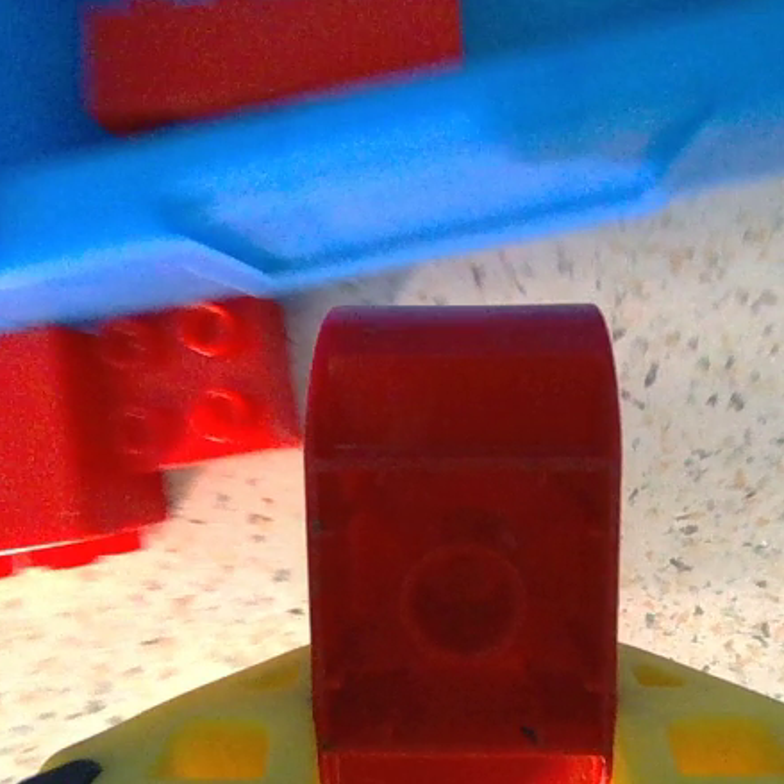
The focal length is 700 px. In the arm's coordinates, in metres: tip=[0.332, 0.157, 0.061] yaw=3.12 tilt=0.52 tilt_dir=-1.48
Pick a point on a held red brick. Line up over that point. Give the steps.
Held red brick: at (459, 583)
Where the gripper would land: (468, 686)
Offset right in the image ≈ 0.001 m
Offset up in the image ≈ 0.017 m
Image right, in the arm's axes = (cos(yaw), sin(yaw)) = (cos(3.12), sin(3.12)) = (-1.000, 0.022)
Image up, in the arm's axes = (-sin(yaw), cos(yaw)) = (-0.022, -1.000)
Move = offset right × image right + offset up × image up = 0.001 × (-1.000, 0.022) + 0.017 × (-0.022, -1.000) = (-0.001, -0.017) m
New position = tip + move = (0.332, 0.157) + (-0.001, -0.017) = (0.331, 0.140) m
Distance to move = √((-0.001)² + (-0.017)²) = 0.017 m
Lined up before moving (within 0.02 m)? 0.017 < 0.02, so yes
